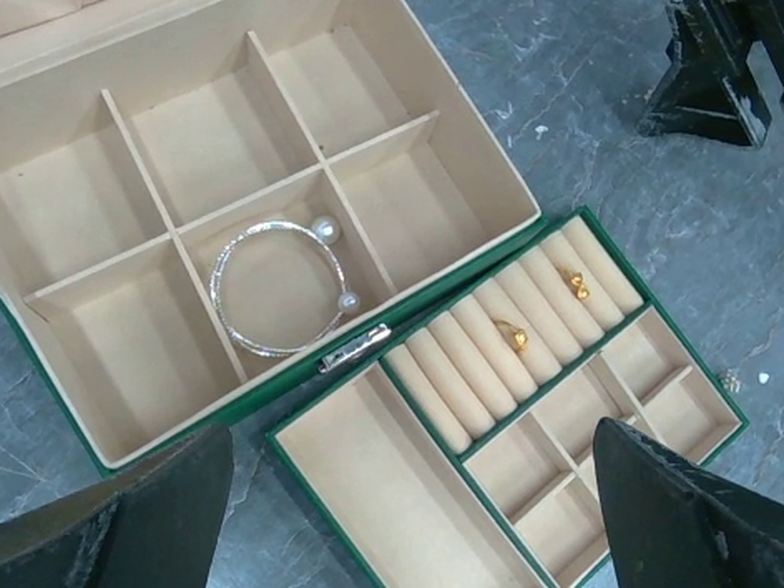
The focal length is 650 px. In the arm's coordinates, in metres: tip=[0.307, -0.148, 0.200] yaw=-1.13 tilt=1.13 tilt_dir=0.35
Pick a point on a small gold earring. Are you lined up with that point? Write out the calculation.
Small gold earring: pixel (517, 334)
Spot straight below the gripper: (344, 477)
Error right in the image ≈ 0.085 m
Error up in the image ≈ 0.073 m
Image right, in the arm's axes = (cos(yaw), sin(yaw)) = (cos(-1.13), sin(-1.13)) = (0.427, -0.904)
Image up, in the arm's axes = (-sin(yaw), cos(yaw)) = (0.904, 0.427)
Move = error right * image right + error up * image up = 0.085 * (0.427, -0.904) + 0.073 * (0.904, 0.427) = (0.102, -0.046) m
New position = tip + move = (0.307, -0.148) + (0.102, -0.046) = (0.409, -0.194) m
Length of the move = sqrt(0.102^2 + (-0.046)^2) = 0.112 m
Lined up (within 0.02 m)? 0.112 >= 0.02, so no
